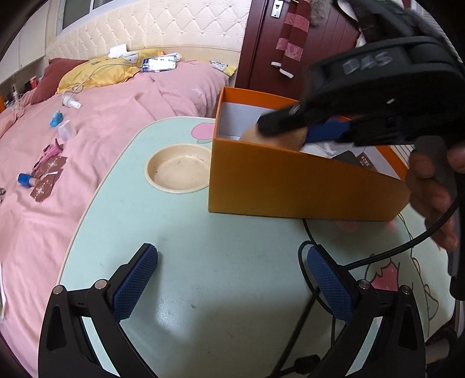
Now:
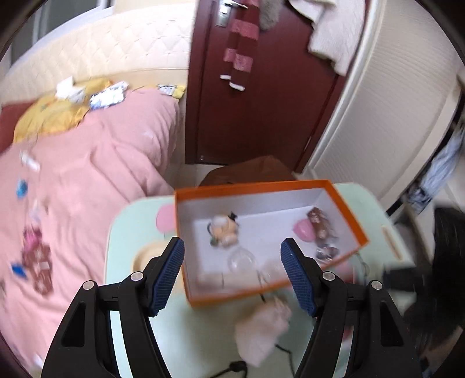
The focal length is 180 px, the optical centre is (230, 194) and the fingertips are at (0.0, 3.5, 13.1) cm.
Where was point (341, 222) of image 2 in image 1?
[389, 172]
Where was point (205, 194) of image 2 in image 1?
[254, 100]
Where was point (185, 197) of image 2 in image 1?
[232, 98]
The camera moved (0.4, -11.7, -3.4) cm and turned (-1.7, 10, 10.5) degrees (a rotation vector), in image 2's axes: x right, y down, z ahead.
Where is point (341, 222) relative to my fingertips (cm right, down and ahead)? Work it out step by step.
Match in image 1: (389, 172)
Lens distortion: too large to triangulate
Estimated depth ≈ 24.8 cm
Right of the camera ≈ 17.8 cm
Down from the camera ≈ 4.5 cm
From the fingertips = (right, down, depth) - fingertips = (17.8, 4.5, 24.8) - (0.0, 3.5, 13.1) = (17.8, 1.0, 11.7) cm
Between the fingers? no
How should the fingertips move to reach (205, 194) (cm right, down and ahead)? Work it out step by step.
Match in image 1: (254, 100)
Lens distortion: too large to triangulate
Estimated depth ≈ 21.7 cm
Right of the camera = (x - centre x) · depth / focal length = (205 - 230) · 21.7 / 180 = -3.0 cm
Down from the camera = (y - centre y) · depth / focal length = (194 - 194) · 21.7 / 180 = 0.0 cm
From the fingertips = (right, down, depth) - fingertips = (-3.0, 0.0, 21.7) - (0.0, 3.5, 13.1) = (-3.0, -3.5, 8.6) cm
Between the fingers? no
